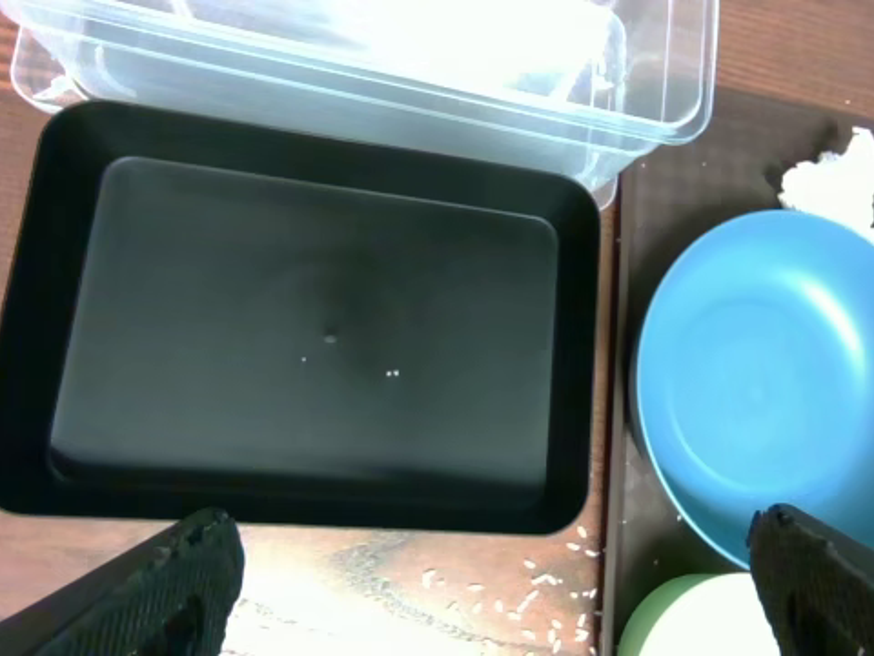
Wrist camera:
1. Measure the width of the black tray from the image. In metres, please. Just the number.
0.195
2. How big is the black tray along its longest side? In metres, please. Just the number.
0.274
